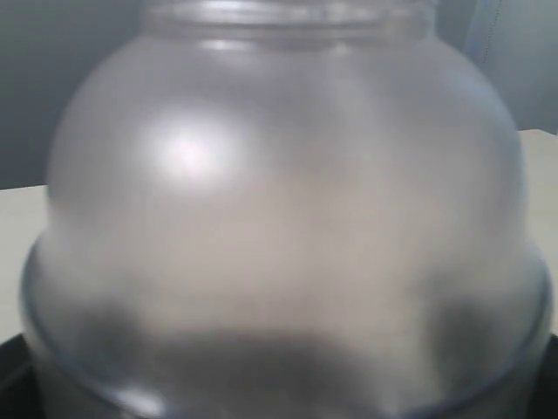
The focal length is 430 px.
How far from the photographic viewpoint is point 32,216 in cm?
39.7

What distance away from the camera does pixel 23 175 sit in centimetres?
73.2

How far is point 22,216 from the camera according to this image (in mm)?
395

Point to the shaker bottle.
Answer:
(279, 219)

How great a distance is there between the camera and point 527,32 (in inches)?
37.26

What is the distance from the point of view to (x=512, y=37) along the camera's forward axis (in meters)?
0.95

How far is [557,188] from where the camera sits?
544 millimetres
